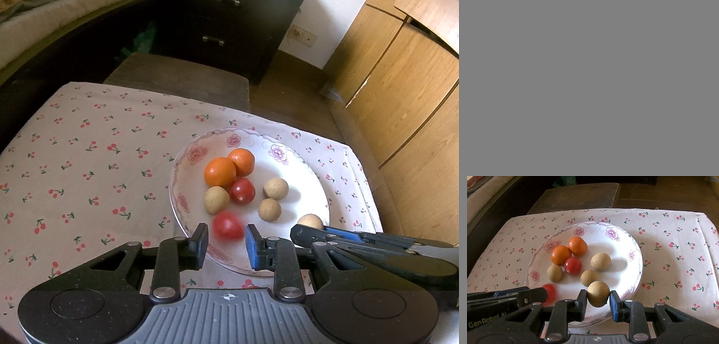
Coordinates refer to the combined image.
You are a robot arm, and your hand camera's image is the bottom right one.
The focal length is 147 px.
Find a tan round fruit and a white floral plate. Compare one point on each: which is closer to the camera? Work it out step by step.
Tan round fruit: at (598, 293), depth ~ 13.4 cm
White floral plate: at (631, 244), depth ~ 22.1 cm
Compare the depths: 13.4 < 22.1
Answer: tan round fruit
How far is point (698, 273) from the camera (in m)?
0.195
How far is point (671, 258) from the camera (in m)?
0.224
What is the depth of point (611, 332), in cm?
18.0
